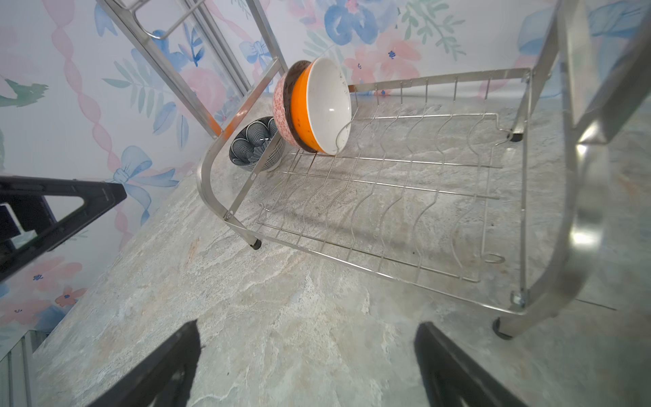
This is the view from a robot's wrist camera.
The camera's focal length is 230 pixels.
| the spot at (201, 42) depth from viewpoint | 59 cm |
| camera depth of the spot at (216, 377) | 28 cm |
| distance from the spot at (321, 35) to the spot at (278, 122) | 26 cm |
